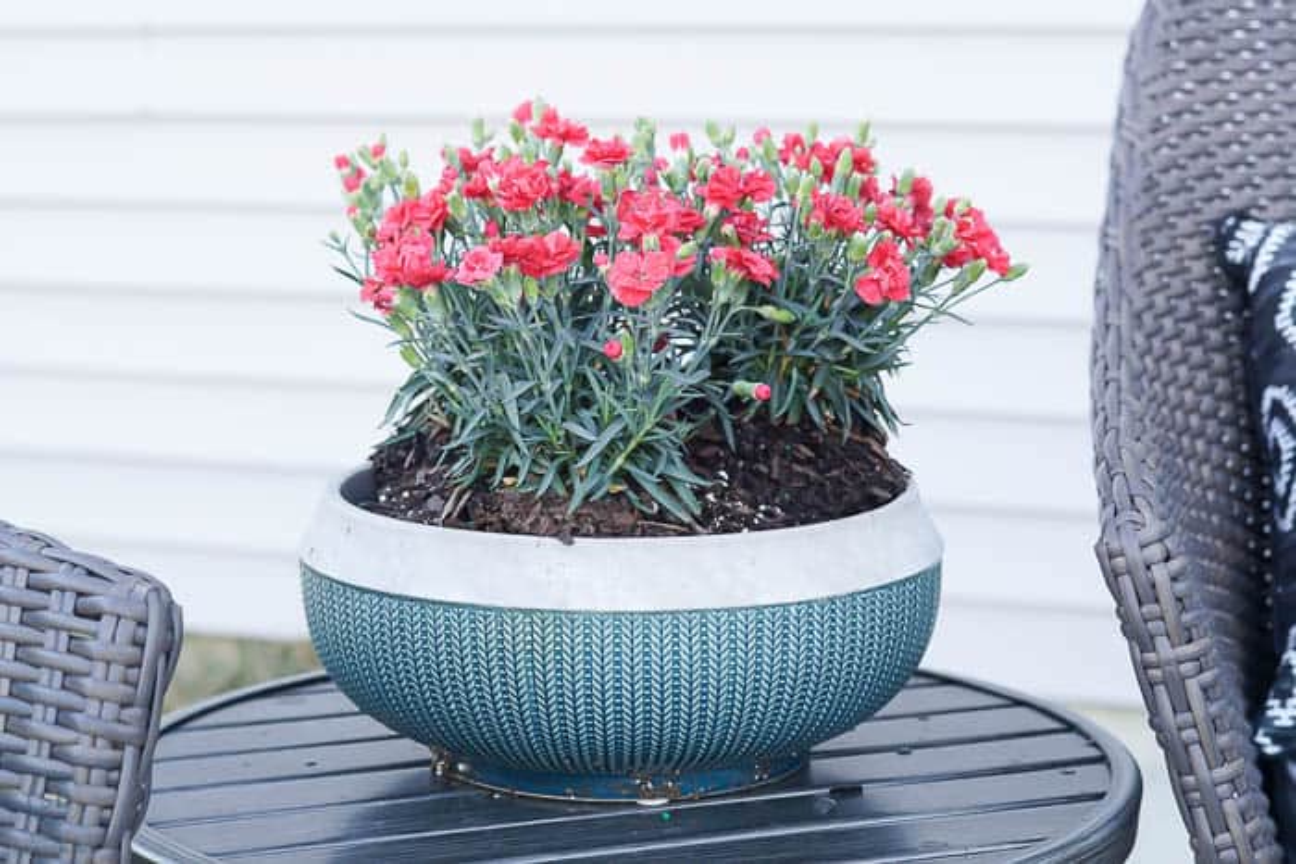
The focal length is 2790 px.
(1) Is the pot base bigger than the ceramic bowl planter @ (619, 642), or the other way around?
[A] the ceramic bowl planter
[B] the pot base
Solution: [A]
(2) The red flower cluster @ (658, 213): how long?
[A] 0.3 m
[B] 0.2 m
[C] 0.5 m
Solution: [A]
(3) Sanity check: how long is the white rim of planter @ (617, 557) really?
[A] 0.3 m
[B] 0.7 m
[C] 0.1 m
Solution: [A]
